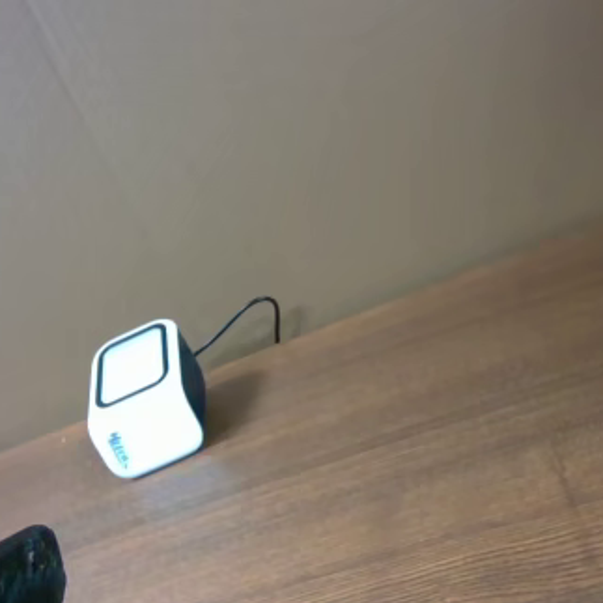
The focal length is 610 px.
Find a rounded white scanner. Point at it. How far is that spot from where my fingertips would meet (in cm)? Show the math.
Where the fingertips would meet: pixel (353, 556), depth ≈ 9.5 cm
Rounded white scanner: pixel (146, 407), depth ≈ 50.1 cm
Ahead = object depth − fingertip depth = 50.1 − 9.5 = 40.6 cm
Right of the fingertips ≈ -17.2 cm
Down from the fingertips ≈ 2.6 cm
Total distance = √(ahead² + right² + down²) = √(40.6² + (-17.2)² + 2.6²) = 44.2 cm
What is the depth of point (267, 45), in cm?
54.1
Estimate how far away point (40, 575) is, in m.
0.088
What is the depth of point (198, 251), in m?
0.623
